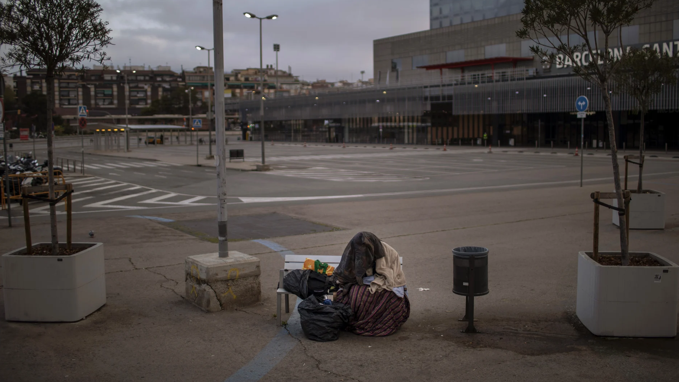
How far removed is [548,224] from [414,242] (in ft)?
12.7

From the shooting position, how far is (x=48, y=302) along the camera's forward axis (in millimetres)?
6606

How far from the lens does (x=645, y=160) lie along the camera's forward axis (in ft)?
125

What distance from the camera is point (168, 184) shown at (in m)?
26.0

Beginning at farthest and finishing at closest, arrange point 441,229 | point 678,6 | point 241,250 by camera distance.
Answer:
point 678,6 > point 441,229 > point 241,250

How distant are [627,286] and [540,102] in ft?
195

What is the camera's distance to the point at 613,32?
59.8 metres

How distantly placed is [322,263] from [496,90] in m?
62.7

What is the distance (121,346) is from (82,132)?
4035cm

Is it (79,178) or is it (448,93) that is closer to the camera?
(79,178)

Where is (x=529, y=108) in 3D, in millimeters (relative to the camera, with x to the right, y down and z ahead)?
(21078, -9138, 62512)

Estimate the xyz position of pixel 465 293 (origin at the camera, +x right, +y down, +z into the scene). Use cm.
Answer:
(141, 115, 631)

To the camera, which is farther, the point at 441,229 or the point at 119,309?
the point at 441,229

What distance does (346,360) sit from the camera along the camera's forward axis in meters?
5.60

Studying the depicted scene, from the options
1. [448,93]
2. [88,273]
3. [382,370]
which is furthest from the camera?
[448,93]

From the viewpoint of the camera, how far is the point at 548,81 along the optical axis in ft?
198

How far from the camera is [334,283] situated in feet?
21.9

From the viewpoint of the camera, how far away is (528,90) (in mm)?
62542

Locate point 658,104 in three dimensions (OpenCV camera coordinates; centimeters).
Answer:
(2870, -773, 5072)

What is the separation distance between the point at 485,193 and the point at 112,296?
14.9 meters

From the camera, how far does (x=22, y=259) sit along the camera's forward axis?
6574 mm

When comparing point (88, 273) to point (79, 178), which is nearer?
point (88, 273)

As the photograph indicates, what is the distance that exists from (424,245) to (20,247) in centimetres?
800
